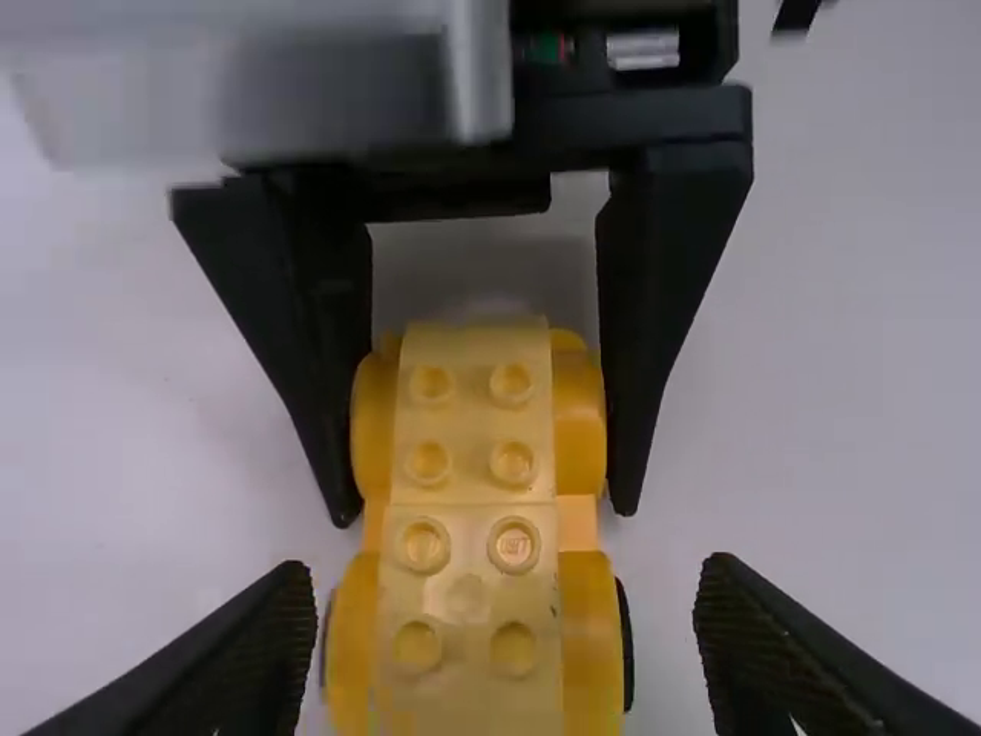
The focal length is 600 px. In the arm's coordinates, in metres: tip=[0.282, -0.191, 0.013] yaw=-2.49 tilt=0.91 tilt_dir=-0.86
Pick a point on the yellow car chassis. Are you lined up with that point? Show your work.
Yellow car chassis: pixel (578, 529)
Going straight down, the gripper lands at: (509, 594)
Offset right in the image ≈ 0.013 m
Offset up in the image ≈ 0.014 m
Image right, in the arm's axes = (cos(yaw), sin(yaw)) = (cos(-2.49), sin(-2.49)) = (-0.795, -0.606)
Image up, in the arm's axes = (-sin(yaw), cos(yaw)) = (0.606, -0.795)
Move = offset right * image right + offset up * image up = 0.013 * (-0.795, -0.606) + 0.014 * (0.606, -0.795) = (-0.002, -0.019) m
Target = tip + move = (0.282, -0.191) + (-0.002, -0.019) = (0.280, -0.210) m
Distance to move = sqrt((-0.002)^2 + (-0.019)^2) = 0.019 m
Lined up (within 0.02 m)? 0.019 < 0.02, so yes
